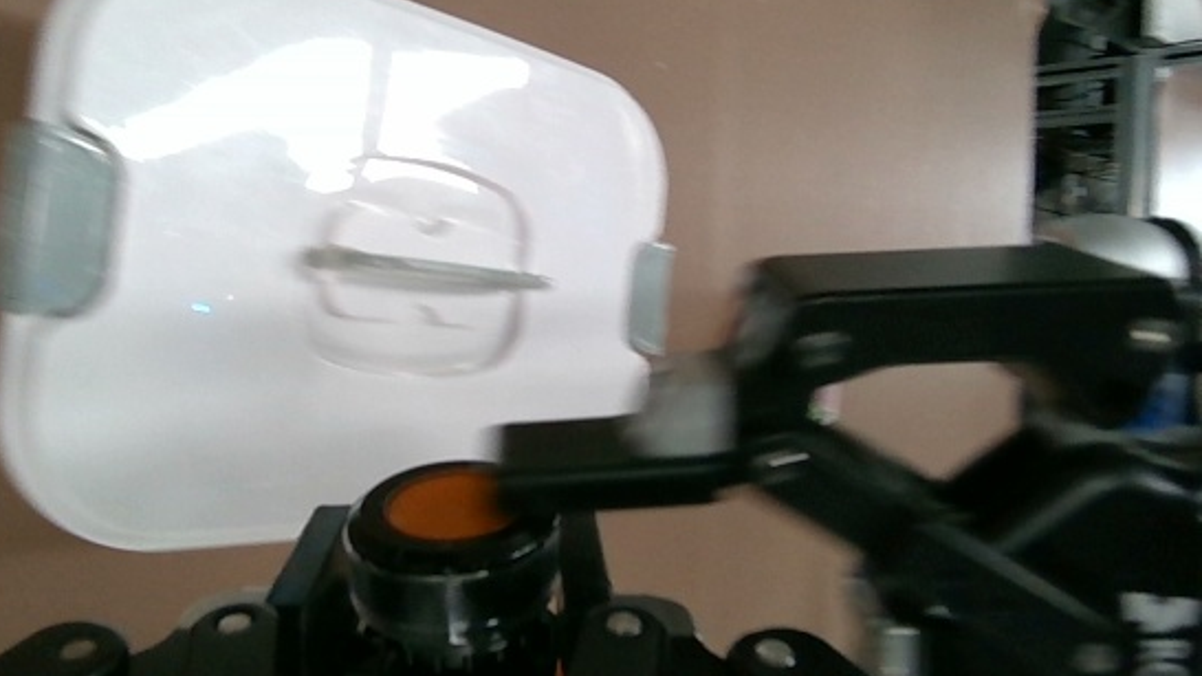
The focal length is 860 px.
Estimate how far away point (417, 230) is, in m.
0.39
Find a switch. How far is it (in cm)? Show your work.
Position in the image: (450, 514)
Edges: (366, 496), (538, 633)
Span in pixels = sqrt((538 - 366)**2 + (633 - 496)**2) = 220 px
Actual span ~ 3.3 cm
Distance = focal length * actual span / span in pixels = 860 * 3.3 / 220 = 12.9 cm
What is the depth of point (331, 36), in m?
0.35
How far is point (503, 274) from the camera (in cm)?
41.9
